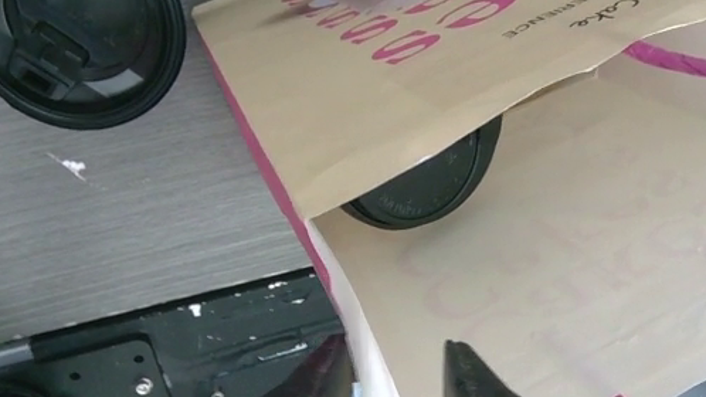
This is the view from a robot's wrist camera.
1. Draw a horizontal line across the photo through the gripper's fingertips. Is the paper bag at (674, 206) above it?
yes
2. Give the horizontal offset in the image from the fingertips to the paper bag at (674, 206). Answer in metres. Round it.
0.12 metres to the right
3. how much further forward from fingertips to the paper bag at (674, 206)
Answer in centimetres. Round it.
11 centimetres
